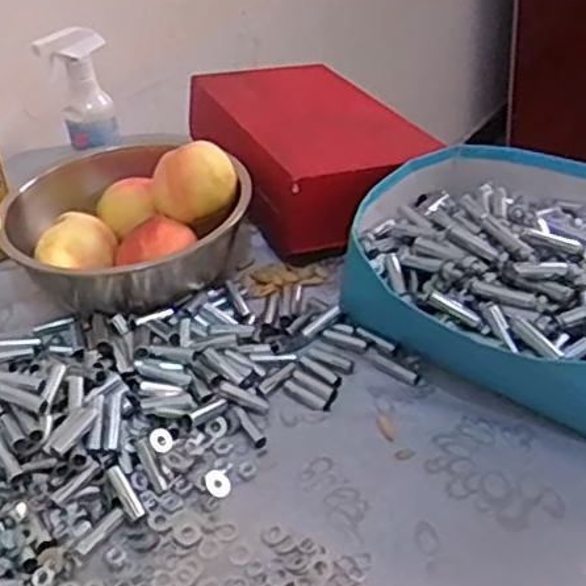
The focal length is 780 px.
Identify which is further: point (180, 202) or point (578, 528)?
point (180, 202)

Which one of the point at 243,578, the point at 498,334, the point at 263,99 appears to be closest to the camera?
the point at 243,578

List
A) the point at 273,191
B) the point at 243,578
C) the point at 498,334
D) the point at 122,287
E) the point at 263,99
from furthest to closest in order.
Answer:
the point at 263,99 → the point at 273,191 → the point at 122,287 → the point at 498,334 → the point at 243,578

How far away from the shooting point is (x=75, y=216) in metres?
0.725

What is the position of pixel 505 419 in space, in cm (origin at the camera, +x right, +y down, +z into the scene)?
(15.6, 9.2, 60.3)

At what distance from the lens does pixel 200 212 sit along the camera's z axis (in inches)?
28.27

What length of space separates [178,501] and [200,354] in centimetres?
12.0

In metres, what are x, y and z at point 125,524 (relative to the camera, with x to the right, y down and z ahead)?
(-0.114, 0.155, 0.540)

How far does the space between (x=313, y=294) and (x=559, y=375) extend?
250 millimetres

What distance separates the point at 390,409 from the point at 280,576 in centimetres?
16.1

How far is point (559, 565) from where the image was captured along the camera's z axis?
19.99 inches

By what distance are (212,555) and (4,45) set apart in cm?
74.3

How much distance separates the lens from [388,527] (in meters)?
0.535

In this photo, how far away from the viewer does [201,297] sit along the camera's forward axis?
69.6cm

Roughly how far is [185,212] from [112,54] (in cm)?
53.5

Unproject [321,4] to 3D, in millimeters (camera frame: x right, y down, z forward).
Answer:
(74, -747, 1950)

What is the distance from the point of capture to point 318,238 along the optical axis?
0.711 m

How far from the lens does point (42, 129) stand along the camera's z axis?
101.5 centimetres

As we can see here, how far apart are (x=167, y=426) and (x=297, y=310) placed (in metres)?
0.176

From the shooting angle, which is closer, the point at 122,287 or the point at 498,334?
the point at 498,334

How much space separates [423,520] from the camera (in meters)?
0.536

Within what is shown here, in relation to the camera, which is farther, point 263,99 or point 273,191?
point 263,99

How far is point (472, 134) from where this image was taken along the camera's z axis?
2.386m
